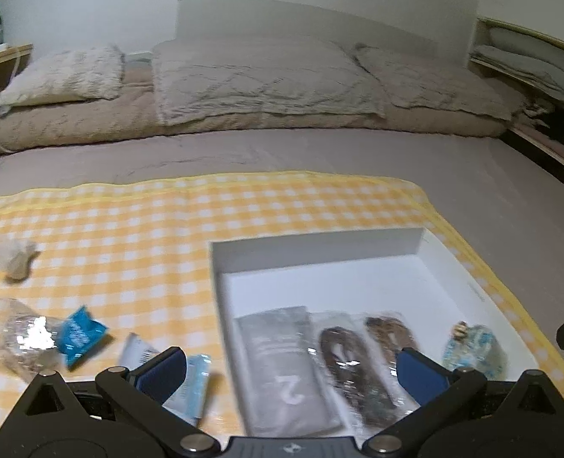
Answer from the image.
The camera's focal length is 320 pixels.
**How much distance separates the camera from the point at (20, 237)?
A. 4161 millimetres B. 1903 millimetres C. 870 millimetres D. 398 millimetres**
D. 398 millimetres

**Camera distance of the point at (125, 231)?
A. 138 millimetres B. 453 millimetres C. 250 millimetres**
B. 453 millimetres

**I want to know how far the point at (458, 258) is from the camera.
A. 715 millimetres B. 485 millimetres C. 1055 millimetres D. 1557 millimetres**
B. 485 millimetres

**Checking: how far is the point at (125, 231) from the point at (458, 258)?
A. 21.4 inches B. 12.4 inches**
A. 21.4 inches

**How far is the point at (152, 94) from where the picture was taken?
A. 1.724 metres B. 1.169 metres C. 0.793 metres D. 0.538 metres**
C. 0.793 metres

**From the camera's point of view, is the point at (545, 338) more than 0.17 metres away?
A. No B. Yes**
B. Yes

